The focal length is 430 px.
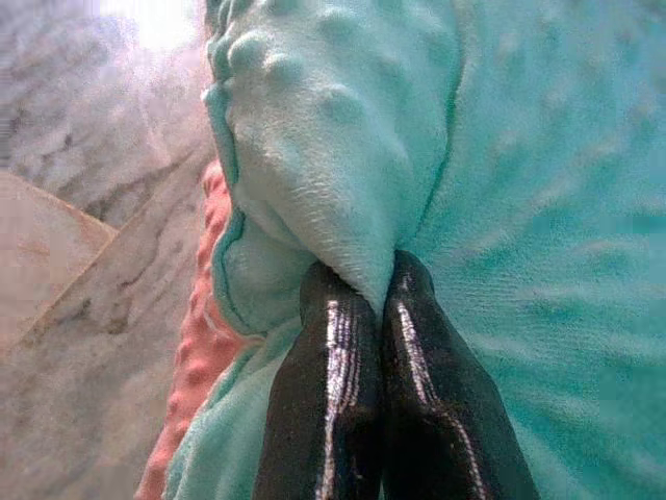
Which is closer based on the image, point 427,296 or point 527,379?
point 427,296

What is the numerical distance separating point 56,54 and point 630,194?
800 millimetres

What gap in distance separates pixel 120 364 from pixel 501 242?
47.5 centimetres

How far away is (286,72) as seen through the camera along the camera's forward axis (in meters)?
0.094

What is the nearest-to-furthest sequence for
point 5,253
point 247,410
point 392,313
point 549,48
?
point 392,313, point 247,410, point 549,48, point 5,253

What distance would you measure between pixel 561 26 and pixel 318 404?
0.131 meters

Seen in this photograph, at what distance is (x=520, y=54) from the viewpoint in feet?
0.391

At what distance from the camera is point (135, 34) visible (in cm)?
70.8

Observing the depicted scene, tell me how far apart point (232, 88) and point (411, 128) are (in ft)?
0.147

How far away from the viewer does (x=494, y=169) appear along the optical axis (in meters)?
0.112

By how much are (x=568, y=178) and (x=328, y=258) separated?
78mm

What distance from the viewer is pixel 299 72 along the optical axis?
0.093 meters

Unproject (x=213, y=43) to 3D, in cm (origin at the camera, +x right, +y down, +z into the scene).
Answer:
(-3.6, -6.1, 12.1)

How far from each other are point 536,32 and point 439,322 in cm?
10.1

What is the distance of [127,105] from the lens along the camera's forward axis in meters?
0.626

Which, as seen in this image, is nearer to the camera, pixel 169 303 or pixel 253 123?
pixel 253 123

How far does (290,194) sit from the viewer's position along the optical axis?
84 mm

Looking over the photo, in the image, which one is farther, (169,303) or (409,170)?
(169,303)

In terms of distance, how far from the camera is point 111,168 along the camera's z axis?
0.565m

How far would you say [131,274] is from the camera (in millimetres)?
510

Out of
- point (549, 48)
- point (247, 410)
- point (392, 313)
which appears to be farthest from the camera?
point (549, 48)

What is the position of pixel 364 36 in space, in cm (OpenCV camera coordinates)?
(0.6, -5.1, 9.8)

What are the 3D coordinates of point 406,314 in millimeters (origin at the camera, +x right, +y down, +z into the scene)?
(11, 10, 70)
